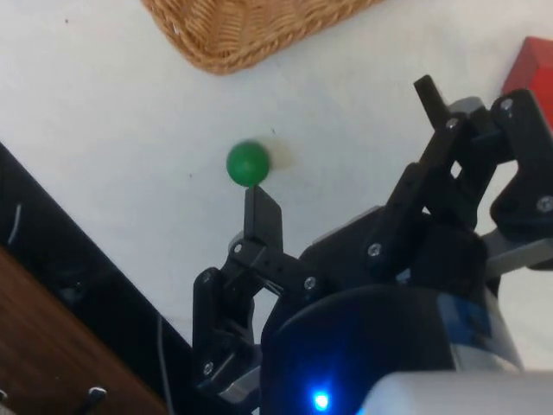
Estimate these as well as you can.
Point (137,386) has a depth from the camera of 97 centimetres.
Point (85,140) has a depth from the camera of 56 centimetres.
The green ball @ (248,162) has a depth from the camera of 50 centimetres.
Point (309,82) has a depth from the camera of 47 centimetres.
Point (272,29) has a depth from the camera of 38 centimetres.
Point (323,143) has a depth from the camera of 51 centimetres.
